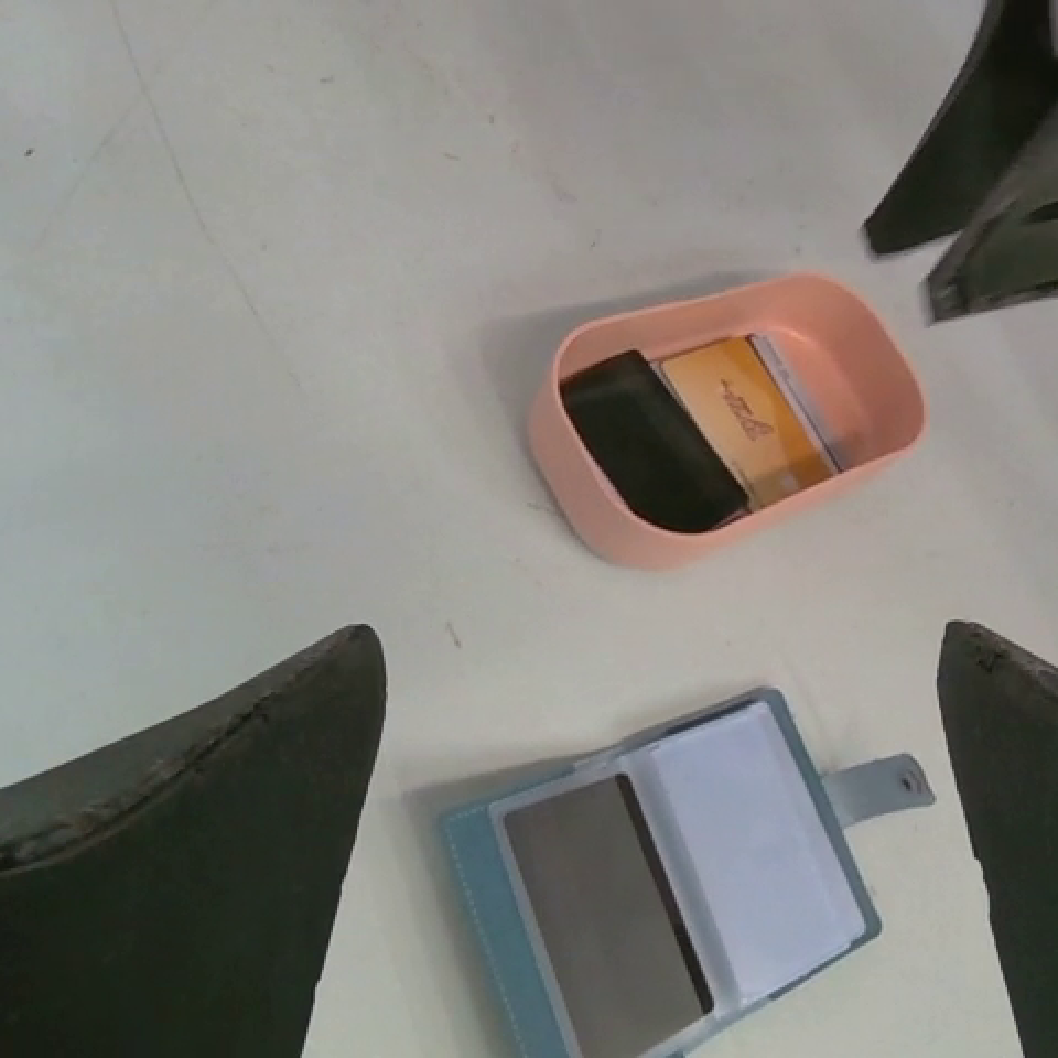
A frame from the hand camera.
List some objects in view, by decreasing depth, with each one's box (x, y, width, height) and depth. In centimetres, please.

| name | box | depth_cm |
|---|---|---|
| pink oval container | [529, 273, 397, 296] | 47.6 |
| orange box | [655, 335, 183, 174] | 44.2 |

